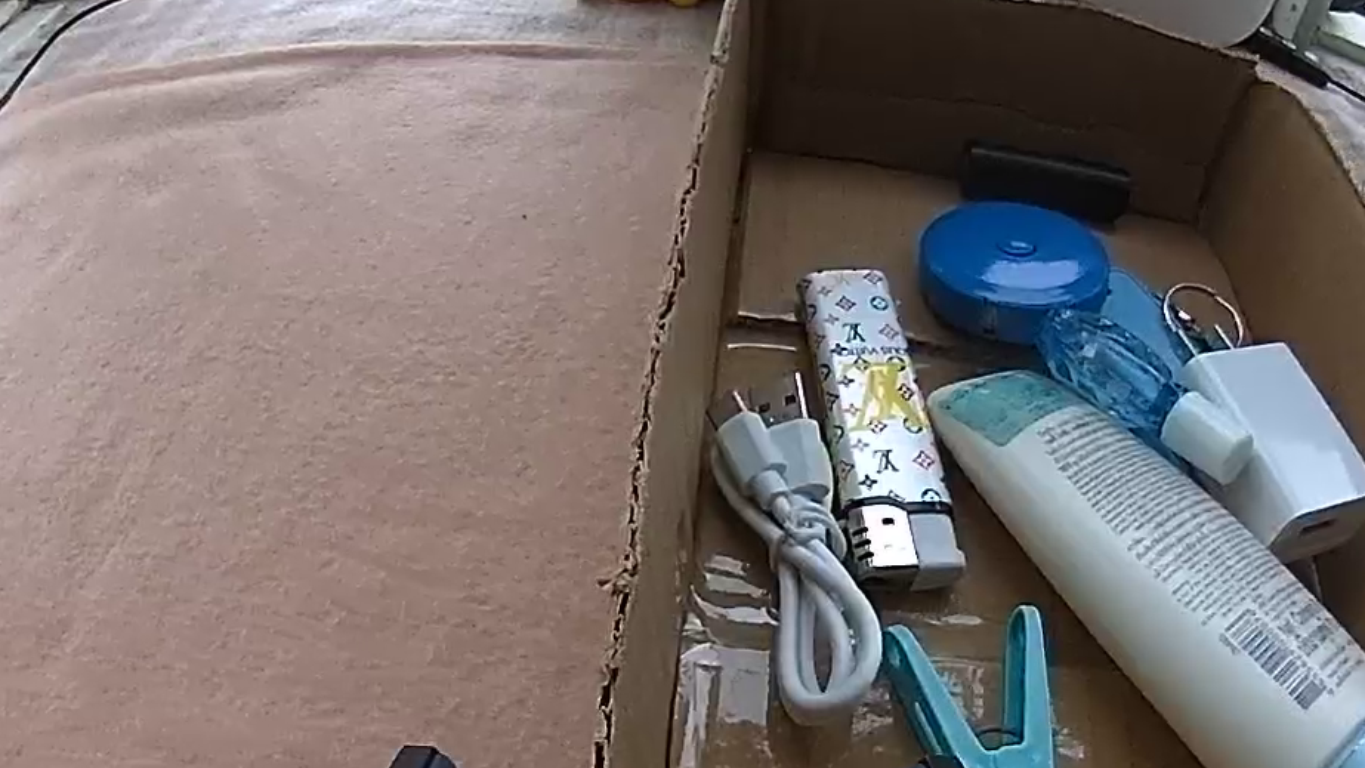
- How far off is the teal clothespin at (x=988, y=730) from the pink cloth at (x=160, y=404) in meters? Return JSON.
- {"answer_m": 0.215}
- Which is at less depth: the small blue bottle at (x=1114, y=367) or the cardboard box at (x=673, y=349)? Return JSON.
- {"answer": "cardboard box"}
- How wide must the gripper open to fit around the patterned lighter at (x=877, y=426) in meters? Return JSON.
- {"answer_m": 0.024}
- The pink cloth at (x=160, y=404) is how far from the camera in meters? Return JSON.
- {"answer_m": 0.214}
